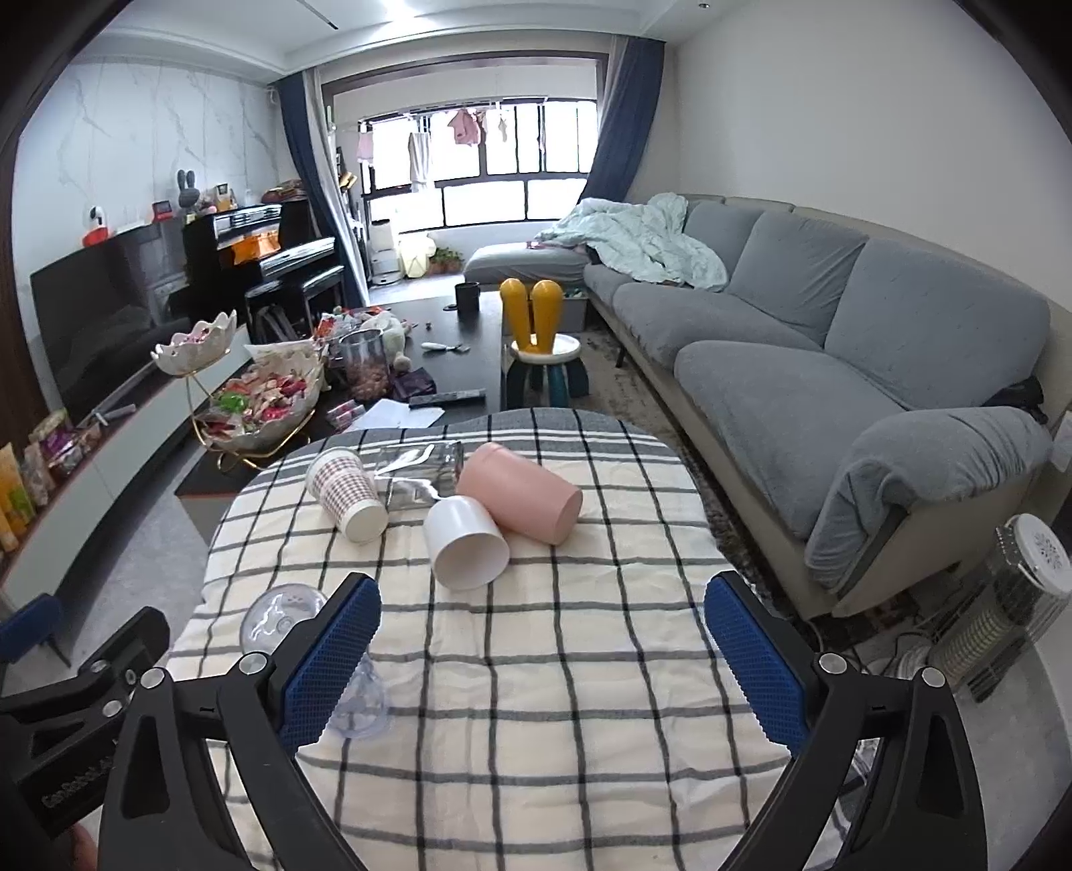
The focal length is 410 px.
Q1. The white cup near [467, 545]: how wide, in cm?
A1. 6.2 cm

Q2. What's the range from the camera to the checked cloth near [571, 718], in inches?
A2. 10.1 in

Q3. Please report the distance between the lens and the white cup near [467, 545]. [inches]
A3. 13.1 in

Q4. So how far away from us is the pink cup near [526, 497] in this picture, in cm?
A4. 37.4 cm

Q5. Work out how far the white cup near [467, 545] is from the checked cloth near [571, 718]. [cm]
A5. 16.1 cm

